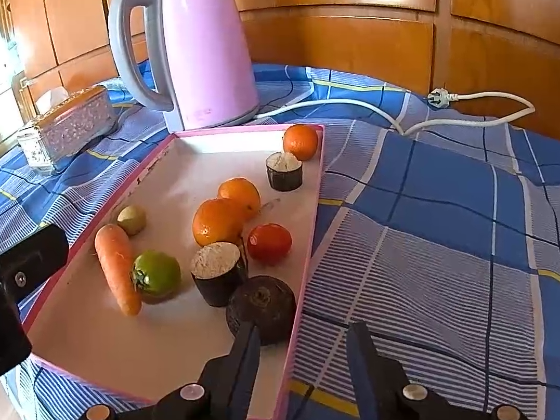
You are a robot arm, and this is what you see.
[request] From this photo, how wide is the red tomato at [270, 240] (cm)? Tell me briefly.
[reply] 3.0 cm wide.
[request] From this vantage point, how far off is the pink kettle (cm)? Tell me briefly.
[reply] Approximately 32.3 cm.
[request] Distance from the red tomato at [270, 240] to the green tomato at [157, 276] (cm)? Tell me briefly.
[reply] Estimated: 7.8 cm.
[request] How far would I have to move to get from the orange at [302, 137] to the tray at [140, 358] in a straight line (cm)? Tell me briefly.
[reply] approx 24.4 cm
